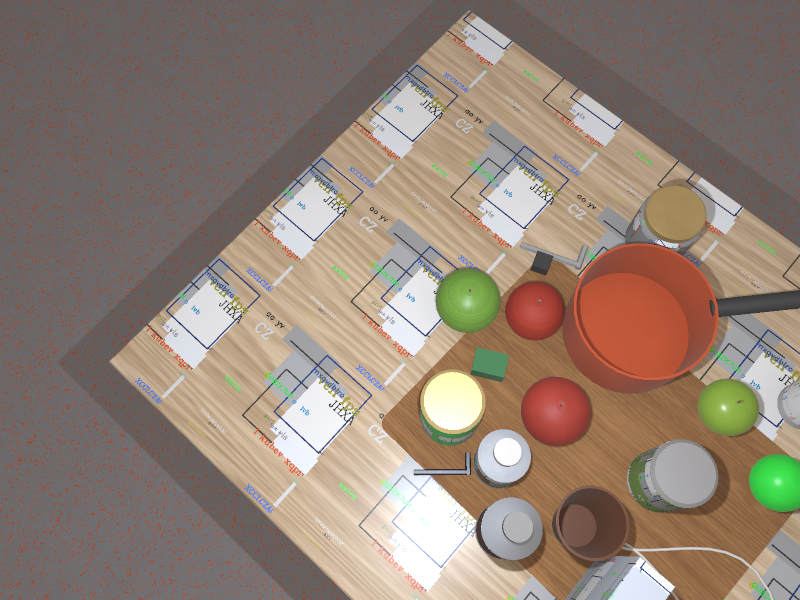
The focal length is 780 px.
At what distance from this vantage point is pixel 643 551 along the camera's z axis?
93.5cm

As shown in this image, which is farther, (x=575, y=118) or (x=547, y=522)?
(x=575, y=118)

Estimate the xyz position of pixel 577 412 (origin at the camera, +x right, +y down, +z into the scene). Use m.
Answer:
(0.208, 0.132, 0.917)

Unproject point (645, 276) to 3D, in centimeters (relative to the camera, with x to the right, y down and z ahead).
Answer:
(32.5, -3.1, 103.6)

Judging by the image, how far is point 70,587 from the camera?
154.2 centimetres

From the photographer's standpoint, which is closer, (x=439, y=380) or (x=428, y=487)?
(x=439, y=380)

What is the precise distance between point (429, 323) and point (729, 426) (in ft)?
1.264

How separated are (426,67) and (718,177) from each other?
929mm

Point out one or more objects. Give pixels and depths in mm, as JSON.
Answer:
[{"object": "jar", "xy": [668, 219], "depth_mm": 962}, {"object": "block", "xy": [489, 364], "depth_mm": 983}]

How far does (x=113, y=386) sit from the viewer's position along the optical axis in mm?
1663

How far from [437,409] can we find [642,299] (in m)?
0.335

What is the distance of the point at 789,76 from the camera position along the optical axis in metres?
1.852

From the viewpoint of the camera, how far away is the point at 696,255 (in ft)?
3.452

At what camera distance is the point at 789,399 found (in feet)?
3.136

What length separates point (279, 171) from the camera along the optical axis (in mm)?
1809

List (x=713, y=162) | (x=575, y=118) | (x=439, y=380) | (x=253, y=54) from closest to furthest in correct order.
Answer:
1. (x=439, y=380)
2. (x=575, y=118)
3. (x=713, y=162)
4. (x=253, y=54)

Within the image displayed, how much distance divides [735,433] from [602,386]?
0.535ft

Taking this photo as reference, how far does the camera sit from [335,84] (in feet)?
6.154
